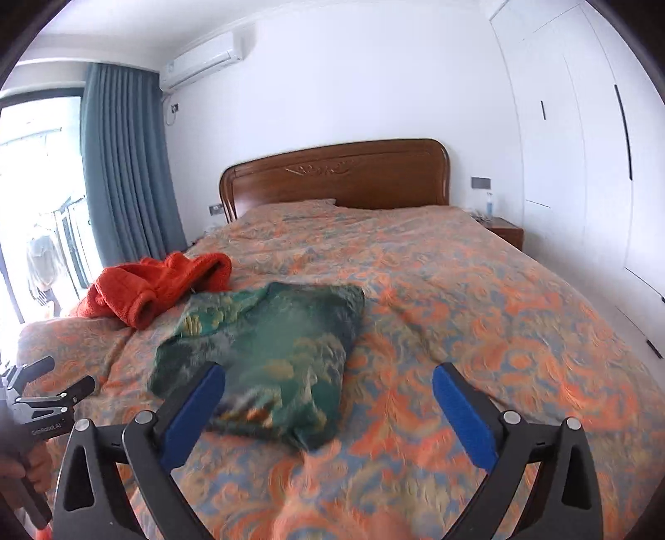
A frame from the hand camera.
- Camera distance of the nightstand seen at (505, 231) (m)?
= 1.52
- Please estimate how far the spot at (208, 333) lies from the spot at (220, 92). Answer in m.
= 2.52
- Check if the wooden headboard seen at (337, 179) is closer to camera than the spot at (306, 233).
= nope
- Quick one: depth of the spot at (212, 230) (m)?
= 2.31
